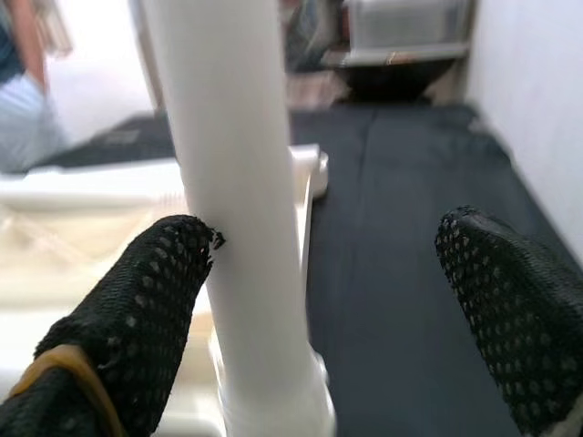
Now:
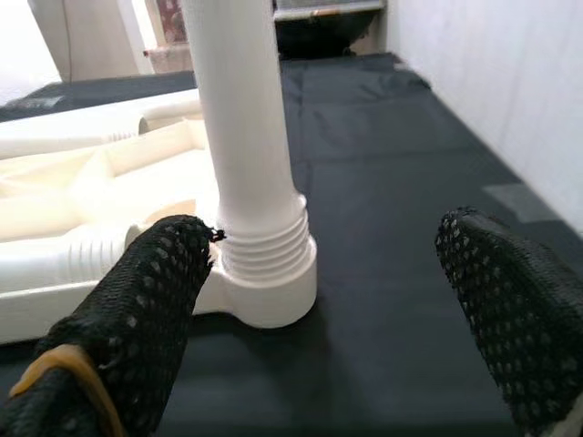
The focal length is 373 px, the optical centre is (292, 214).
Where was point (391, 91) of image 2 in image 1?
[463, 158]
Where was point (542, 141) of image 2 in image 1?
out of view
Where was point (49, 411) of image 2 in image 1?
on the gripper
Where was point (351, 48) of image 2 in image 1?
[425, 96]
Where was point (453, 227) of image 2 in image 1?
on the gripper
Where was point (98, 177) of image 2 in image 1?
hidden
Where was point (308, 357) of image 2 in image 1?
out of view
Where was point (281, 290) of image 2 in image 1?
out of view
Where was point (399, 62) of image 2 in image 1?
[477, 120]
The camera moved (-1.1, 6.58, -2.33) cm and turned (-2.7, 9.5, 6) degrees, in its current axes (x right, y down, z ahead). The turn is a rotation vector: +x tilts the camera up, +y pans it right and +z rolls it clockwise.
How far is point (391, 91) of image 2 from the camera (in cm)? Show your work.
In image 1: (463, 158)
Lens distortion: small
With the camera's turn undone = (463, 158) rotated by (2.7, -9.5, -6) degrees = (387, 130)
Parallax in y = 130 − 91 = 39 px
Pixels from centre = 130 − 214 = -84 px
Depth = (focal length × move down − pixels from centre × move ahead) / parallax = (373 × 6.58 − (-84) × (-2.33)) / 39 = (2454.34 − 195.72) / 39 = 2258.62 / 39 = 57.9 cm
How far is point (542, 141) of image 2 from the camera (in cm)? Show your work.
In image 1: out of view, so can't triangulate
Depth ≈ 32.0 cm
